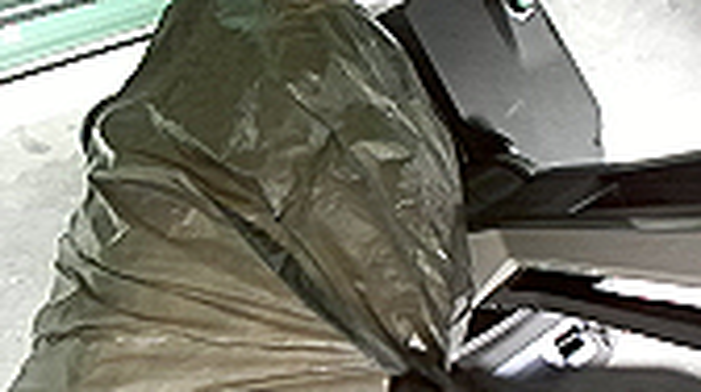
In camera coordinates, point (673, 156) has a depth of 0.25 meters.
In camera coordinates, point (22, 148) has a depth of 0.61 meters.
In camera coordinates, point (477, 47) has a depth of 0.53 meters.
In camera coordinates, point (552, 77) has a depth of 0.56 meters.
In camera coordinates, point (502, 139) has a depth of 0.46 meters.
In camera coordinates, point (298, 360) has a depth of 0.13 meters.
